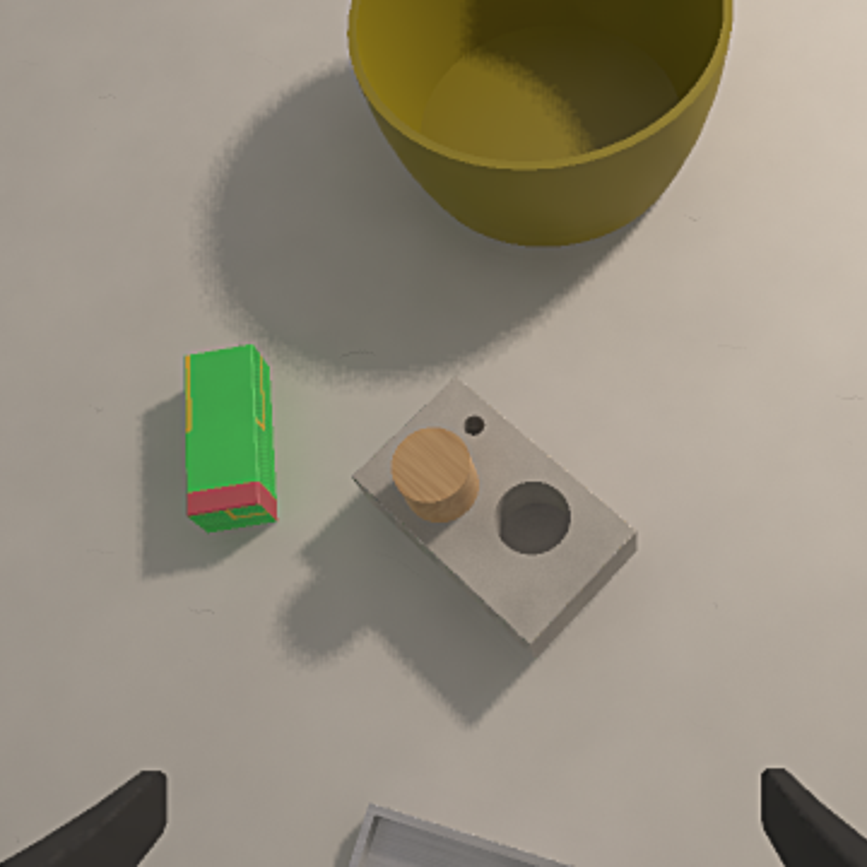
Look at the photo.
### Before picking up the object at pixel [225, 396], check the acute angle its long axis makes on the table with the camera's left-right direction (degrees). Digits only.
84

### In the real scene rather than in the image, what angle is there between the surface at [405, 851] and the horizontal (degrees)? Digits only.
0

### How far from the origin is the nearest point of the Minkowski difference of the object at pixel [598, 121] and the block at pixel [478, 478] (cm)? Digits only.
7

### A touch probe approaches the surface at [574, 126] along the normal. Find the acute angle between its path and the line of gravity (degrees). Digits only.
0

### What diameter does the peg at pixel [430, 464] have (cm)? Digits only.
3

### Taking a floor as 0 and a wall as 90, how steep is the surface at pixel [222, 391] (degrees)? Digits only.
0

